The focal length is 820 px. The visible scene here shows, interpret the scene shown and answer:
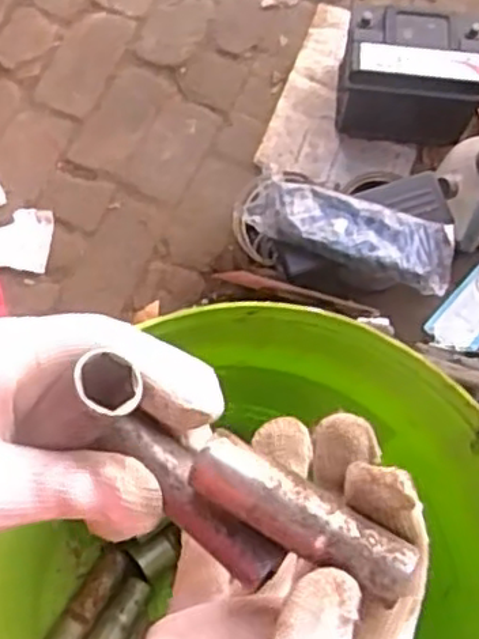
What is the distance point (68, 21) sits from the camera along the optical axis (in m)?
1.501

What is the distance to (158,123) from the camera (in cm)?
142.3

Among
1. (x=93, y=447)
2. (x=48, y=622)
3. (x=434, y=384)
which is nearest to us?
(x=93, y=447)

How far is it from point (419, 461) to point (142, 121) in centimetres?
111.4

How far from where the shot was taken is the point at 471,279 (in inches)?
53.11

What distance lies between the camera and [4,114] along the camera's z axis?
1.441 metres

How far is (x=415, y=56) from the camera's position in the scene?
1298 millimetres

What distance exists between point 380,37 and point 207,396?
115.3cm

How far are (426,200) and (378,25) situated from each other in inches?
12.72

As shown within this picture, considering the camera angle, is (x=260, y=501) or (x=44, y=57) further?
(x=44, y=57)

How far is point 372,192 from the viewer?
121.0cm

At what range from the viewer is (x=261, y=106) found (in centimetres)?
147.5

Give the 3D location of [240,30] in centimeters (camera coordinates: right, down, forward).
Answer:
(0.1, -54.2, 151.4)

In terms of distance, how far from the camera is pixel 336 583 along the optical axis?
0.246 m

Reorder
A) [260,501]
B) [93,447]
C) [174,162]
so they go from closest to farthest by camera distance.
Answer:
[260,501]
[93,447]
[174,162]

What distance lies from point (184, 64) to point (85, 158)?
263 mm

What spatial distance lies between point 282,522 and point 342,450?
3.4cm

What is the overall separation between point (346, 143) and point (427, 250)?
34.7 centimetres

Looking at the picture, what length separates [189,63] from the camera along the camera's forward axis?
4.910ft

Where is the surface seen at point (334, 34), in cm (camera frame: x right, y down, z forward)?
(17.5, -52.8, 149.5)

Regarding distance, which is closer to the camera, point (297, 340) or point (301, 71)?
point (297, 340)

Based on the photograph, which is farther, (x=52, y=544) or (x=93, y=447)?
(x=52, y=544)

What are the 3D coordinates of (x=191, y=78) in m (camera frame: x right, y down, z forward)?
(-0.089, -0.444, 1.487)
